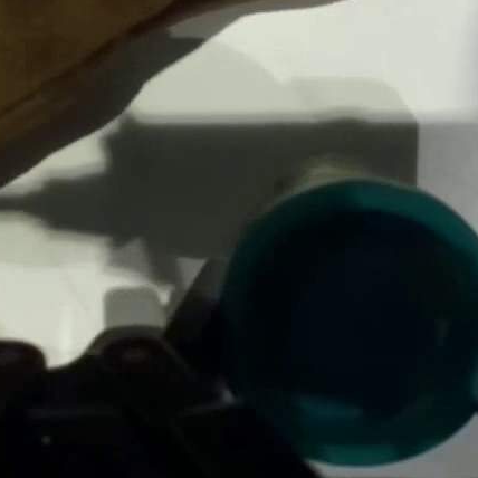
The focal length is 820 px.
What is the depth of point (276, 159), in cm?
20.6
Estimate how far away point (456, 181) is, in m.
0.205
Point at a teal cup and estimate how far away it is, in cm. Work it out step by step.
Pixel: (362, 319)
Edges: (328, 462), (390, 181)
Size in the image = √((390 − 328)² + (462 − 181)²) = 288 px
Physical size ≈ 5.2 cm
Depth = focal length × physical size / size in the image = 820 × 5.2 / 288 = 14.8 cm
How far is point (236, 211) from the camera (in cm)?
21.0
